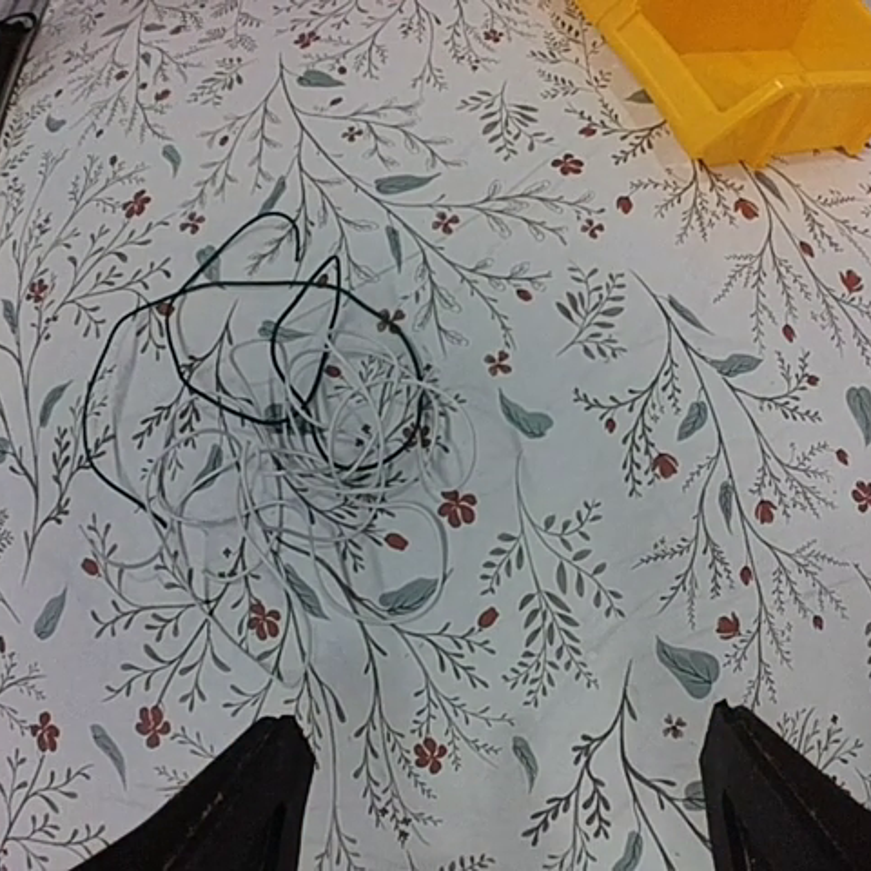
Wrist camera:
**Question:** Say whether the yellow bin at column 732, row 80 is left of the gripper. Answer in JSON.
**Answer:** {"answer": false}

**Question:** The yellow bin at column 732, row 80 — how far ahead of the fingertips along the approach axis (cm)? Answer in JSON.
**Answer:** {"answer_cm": 35.7}

